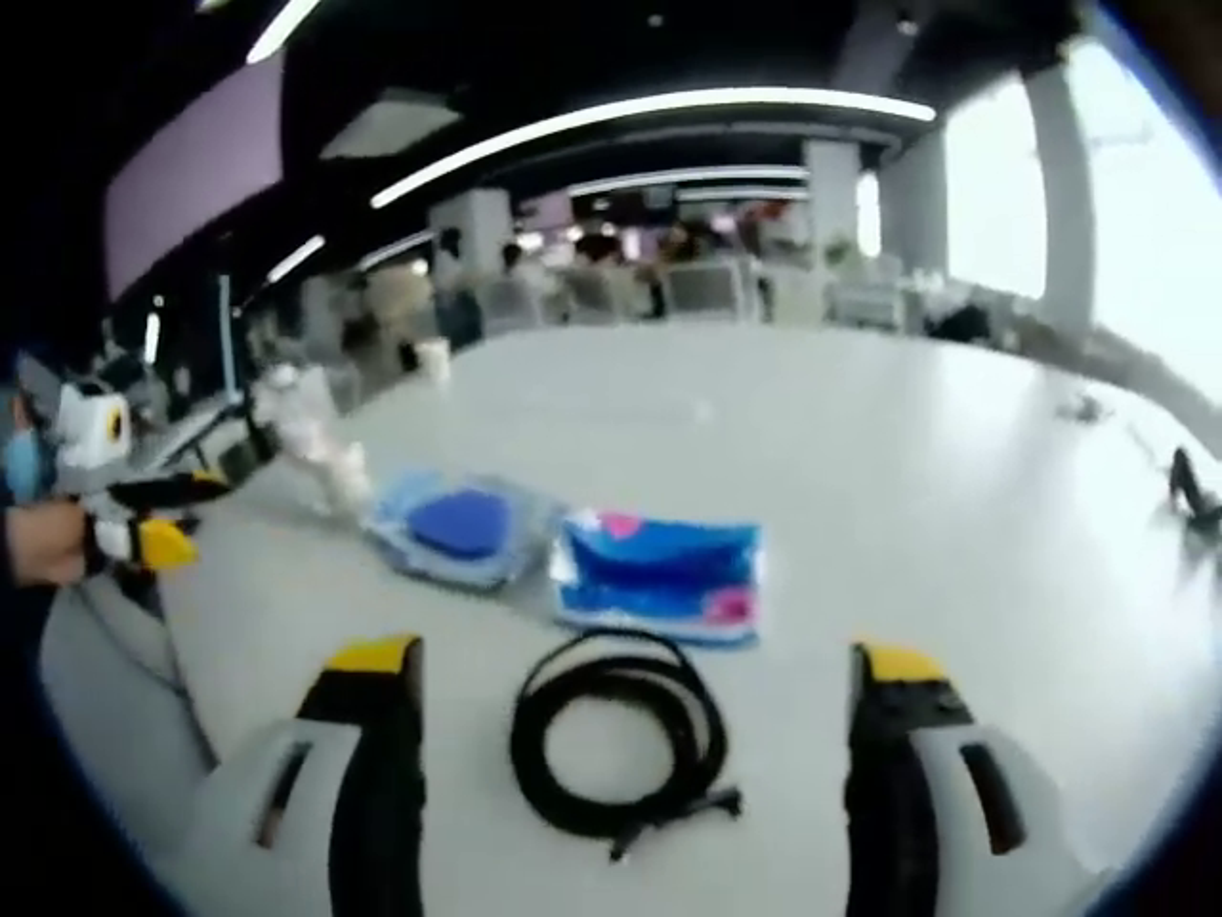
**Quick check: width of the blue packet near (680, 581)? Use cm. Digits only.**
13

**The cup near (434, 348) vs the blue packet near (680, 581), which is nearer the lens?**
blue packet

